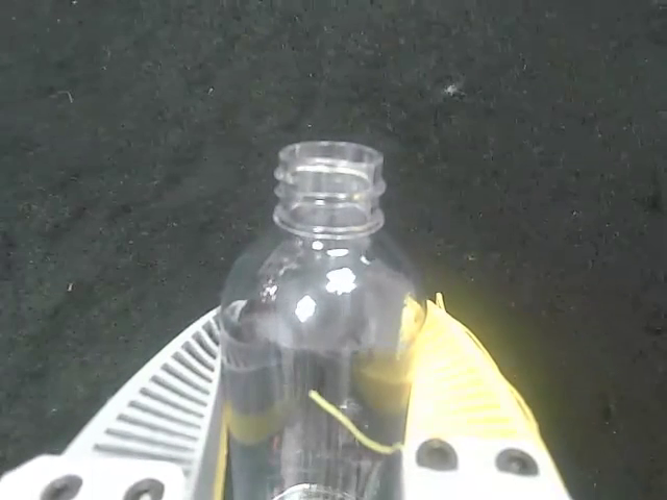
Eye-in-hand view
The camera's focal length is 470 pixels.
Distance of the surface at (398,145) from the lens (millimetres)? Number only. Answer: 218
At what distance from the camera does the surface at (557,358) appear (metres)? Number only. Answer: 0.200
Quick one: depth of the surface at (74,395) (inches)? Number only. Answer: 6.5
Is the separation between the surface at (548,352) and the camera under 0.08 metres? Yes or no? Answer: no
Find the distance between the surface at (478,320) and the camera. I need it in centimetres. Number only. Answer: 19.9
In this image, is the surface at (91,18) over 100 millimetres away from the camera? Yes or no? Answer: yes
